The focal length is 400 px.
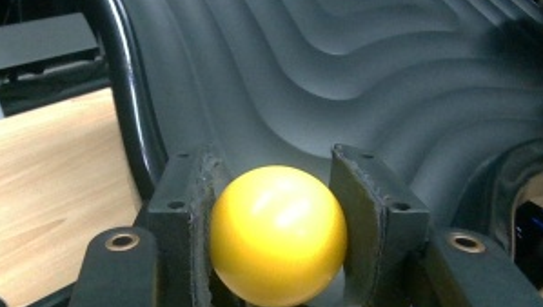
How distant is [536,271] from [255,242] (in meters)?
0.26

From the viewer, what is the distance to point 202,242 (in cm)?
8.4

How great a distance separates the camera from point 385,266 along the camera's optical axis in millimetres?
78

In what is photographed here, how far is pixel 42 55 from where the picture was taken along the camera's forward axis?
1518 millimetres

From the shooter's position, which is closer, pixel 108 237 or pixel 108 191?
pixel 108 237

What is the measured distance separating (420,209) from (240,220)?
0.04 metres

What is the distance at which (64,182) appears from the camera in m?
0.31

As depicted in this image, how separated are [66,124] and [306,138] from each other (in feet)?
1.03

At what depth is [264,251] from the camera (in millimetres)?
81

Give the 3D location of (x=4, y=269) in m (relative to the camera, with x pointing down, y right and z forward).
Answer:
(0.074, -0.171, 0.234)

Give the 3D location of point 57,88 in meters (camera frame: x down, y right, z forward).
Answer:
(-0.317, -1.037, 1.822)

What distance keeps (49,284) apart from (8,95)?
1.89 metres

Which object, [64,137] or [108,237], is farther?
[64,137]

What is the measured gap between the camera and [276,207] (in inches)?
3.36

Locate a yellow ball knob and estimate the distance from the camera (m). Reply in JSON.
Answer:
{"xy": [278, 235], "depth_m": 0.082}

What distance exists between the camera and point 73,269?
0.780ft

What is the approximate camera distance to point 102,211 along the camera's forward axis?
284 millimetres

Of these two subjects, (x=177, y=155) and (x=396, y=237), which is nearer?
(x=396, y=237)
